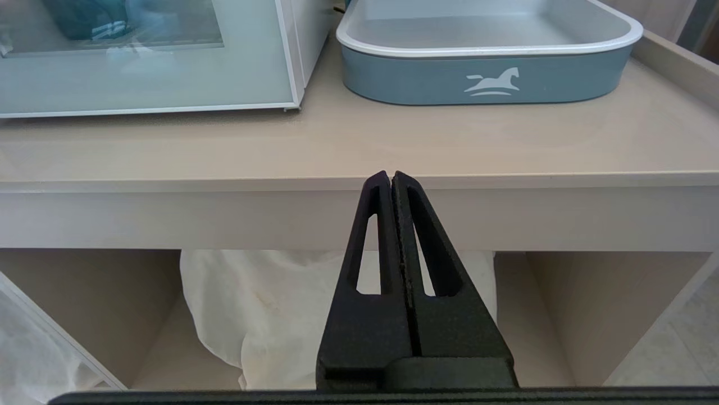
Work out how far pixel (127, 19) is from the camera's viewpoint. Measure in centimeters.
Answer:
34.7
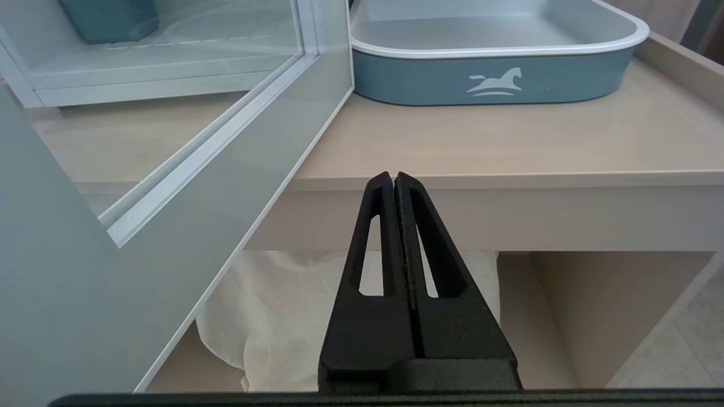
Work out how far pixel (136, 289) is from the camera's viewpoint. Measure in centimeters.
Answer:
13.4
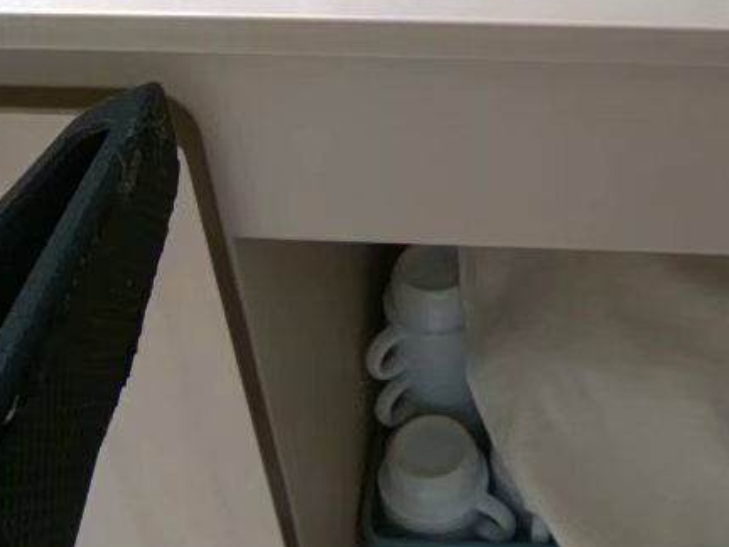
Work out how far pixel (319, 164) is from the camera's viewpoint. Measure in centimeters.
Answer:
40.0
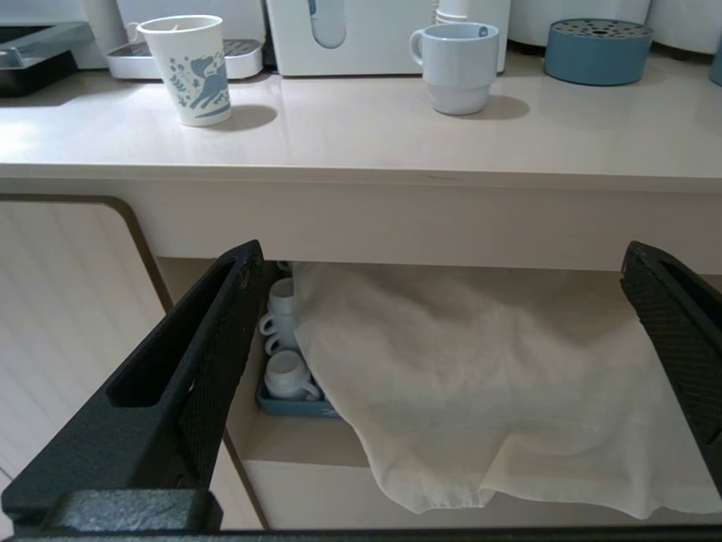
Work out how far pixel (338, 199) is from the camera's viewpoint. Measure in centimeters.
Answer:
43.7
